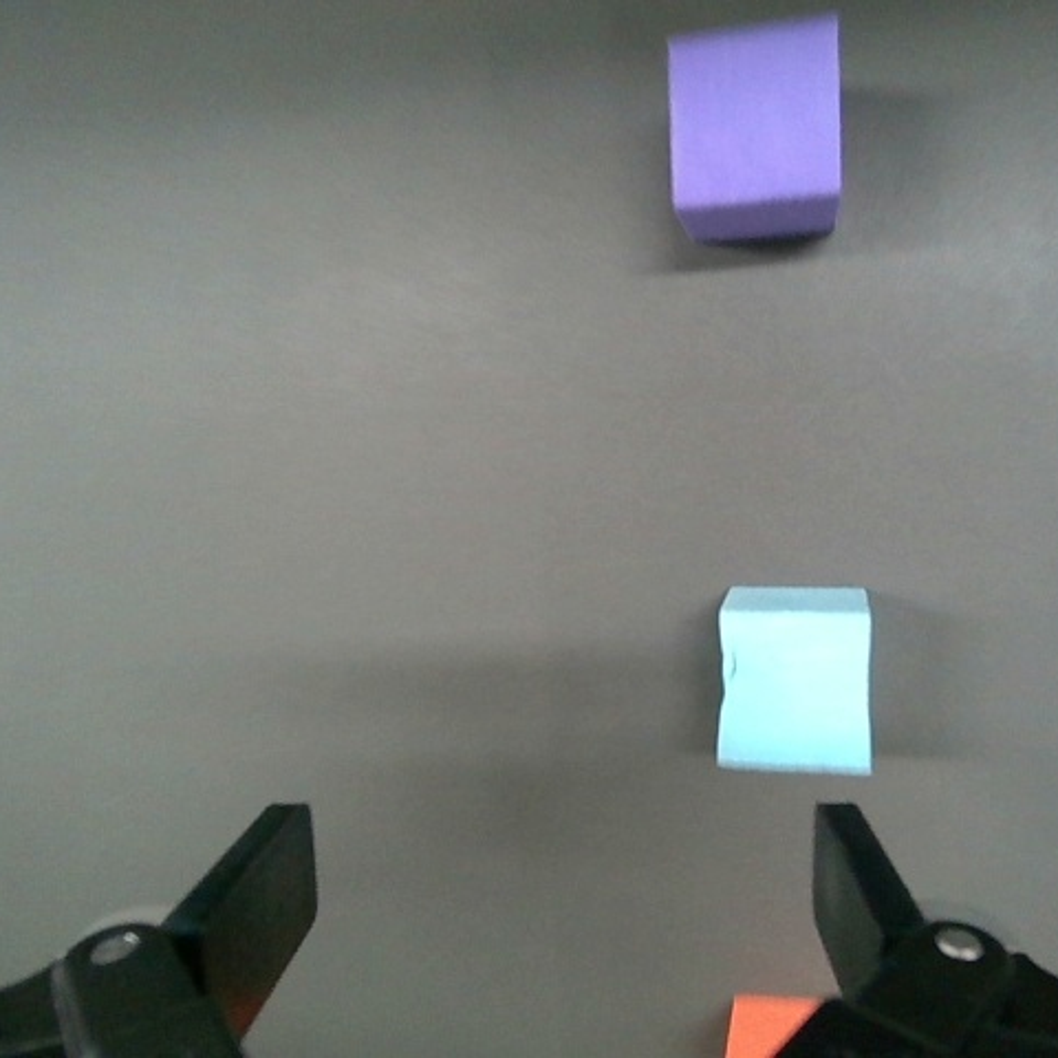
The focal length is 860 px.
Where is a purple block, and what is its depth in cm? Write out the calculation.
Pixel: (752, 124)
Opposite edges: (668, 132), (842, 127)
Size in pixels = √((842 - 668)² + (132 - 127)²) = 174 px
True size ≈ 6.3 cm
Depth = focal length × true size / size in pixels = 860 × 6.3 / 174 = 31.1 cm
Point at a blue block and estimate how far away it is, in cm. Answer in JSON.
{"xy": [794, 682], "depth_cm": 32.2}
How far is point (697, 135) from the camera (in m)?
0.313
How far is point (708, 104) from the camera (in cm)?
31.1
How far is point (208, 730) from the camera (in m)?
0.456
